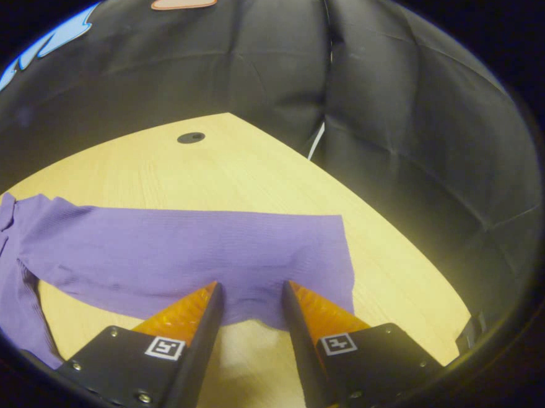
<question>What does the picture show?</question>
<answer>A gripper with two fingers is over a purple garment spread on a light wooden table, with black material hanging behind it.</answer>
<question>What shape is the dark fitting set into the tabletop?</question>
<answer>Round, seen as an oval</answer>
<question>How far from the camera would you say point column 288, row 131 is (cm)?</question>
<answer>approx. 57.4 cm</answer>
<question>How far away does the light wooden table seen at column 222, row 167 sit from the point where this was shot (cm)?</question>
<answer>approx. 25.3 cm</answer>
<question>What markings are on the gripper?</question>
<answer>Each side of the gripper has a square black-and-white marker.</answer>
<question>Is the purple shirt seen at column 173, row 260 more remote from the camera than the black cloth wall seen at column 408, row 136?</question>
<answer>no</answer>
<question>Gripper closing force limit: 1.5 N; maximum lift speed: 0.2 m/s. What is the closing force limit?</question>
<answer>1.5 N</answer>
